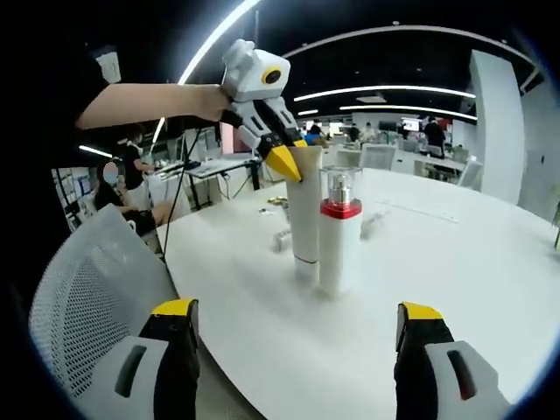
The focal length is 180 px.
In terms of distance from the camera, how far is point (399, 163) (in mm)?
1955

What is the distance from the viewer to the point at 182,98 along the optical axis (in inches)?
7.50

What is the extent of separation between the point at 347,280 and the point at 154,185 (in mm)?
1929

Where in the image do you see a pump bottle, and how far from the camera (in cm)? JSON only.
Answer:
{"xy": [340, 232], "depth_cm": 18.3}

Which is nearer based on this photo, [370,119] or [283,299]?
[283,299]

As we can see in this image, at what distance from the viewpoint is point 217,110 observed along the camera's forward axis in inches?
8.41

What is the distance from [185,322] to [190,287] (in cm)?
23.2

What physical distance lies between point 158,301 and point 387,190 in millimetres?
788

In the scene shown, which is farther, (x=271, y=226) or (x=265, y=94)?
(x=271, y=226)

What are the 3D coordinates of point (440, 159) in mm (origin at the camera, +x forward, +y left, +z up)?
(2051, -2317, 900)

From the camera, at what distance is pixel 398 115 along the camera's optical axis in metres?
4.265

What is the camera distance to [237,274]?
0.292 meters

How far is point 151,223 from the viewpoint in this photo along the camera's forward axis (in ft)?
4.213

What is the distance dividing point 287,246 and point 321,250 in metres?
0.156

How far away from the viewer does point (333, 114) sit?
4.984 m

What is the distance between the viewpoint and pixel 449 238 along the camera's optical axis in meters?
0.310

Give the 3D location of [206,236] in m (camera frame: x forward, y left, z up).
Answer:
(0.422, 0.209, -0.047)

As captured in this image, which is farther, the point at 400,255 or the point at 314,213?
the point at 400,255
